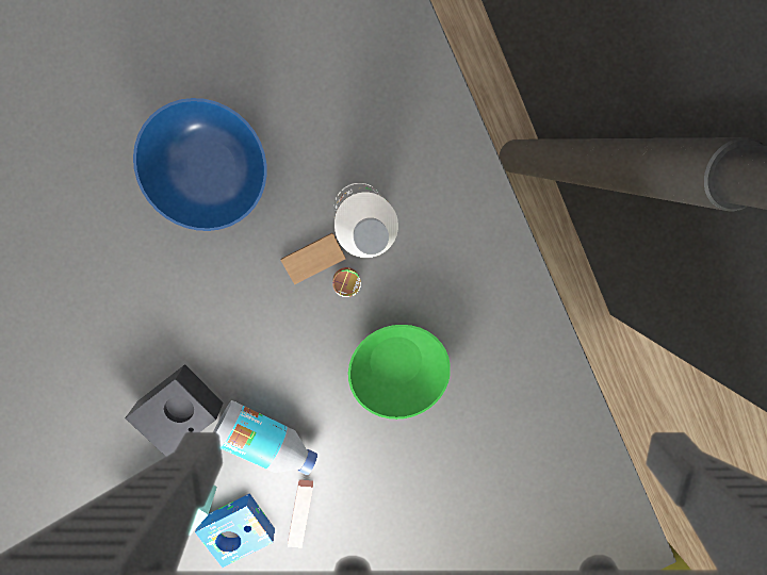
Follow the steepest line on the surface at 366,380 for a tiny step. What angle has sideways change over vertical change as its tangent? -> 44°
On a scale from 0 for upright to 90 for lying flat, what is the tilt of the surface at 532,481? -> 90°
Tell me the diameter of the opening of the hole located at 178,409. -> 3.6 centimetres
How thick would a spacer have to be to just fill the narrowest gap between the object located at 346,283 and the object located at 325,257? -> 1.0 centimetres
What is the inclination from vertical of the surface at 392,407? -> 30°
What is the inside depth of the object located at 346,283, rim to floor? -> 1.1 centimetres
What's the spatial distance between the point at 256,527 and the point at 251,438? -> 15.7 centimetres
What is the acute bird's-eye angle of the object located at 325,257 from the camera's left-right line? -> 26°
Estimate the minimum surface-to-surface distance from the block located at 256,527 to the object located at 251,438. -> 7.0 centimetres
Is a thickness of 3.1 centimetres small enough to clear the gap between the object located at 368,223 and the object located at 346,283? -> Yes
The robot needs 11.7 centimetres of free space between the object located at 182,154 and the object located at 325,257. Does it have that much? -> No
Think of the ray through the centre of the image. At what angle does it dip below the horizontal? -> 73°
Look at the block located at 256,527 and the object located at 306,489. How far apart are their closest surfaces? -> 2.1 centimetres
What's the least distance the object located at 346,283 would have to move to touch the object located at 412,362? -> 5.2 centimetres
